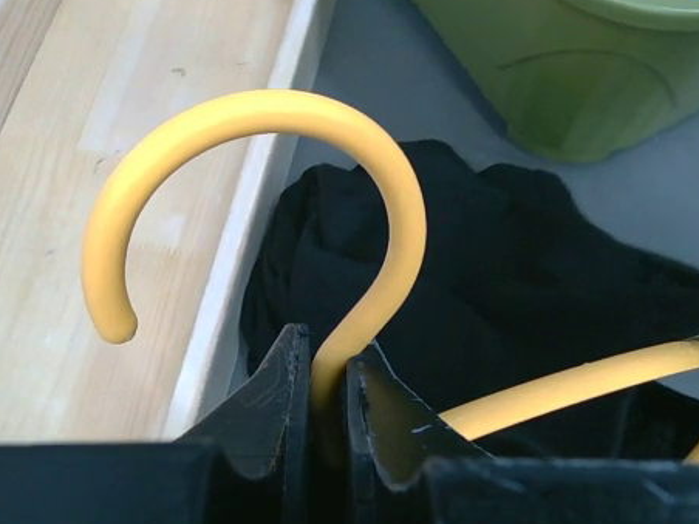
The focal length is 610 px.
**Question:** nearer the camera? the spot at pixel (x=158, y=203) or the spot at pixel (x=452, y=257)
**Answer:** spot at pixel (x=452, y=257)

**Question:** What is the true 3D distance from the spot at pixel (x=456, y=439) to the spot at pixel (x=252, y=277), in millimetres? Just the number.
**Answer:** 288

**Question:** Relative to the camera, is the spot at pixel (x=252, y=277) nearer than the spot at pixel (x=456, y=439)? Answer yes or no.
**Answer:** No

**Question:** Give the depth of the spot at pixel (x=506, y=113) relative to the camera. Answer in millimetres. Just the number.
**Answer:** 398

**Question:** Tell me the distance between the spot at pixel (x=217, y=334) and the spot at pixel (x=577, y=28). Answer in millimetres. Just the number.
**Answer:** 237

